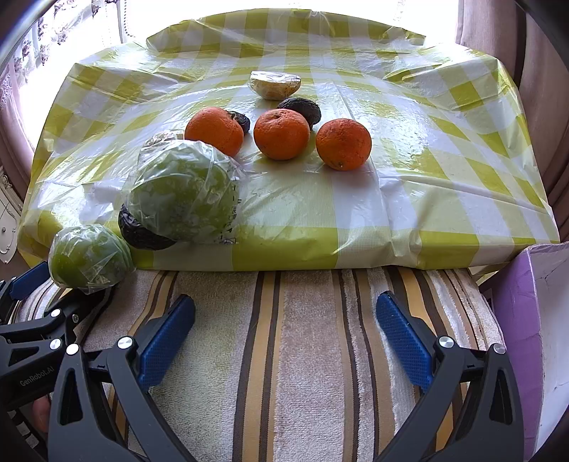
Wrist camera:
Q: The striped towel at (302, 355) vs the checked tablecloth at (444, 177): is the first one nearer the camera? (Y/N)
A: Y
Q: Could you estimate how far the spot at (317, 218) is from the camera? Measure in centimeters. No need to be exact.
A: That's 13 centimeters.
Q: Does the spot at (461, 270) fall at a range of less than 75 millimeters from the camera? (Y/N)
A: N
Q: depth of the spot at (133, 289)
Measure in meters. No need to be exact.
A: It's roughly 0.11 meters from the lens.
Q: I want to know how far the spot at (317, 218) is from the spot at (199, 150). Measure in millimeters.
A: 74 millimeters or so.
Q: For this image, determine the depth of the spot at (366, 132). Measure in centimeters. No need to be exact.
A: It's roughly 13 centimeters from the lens.
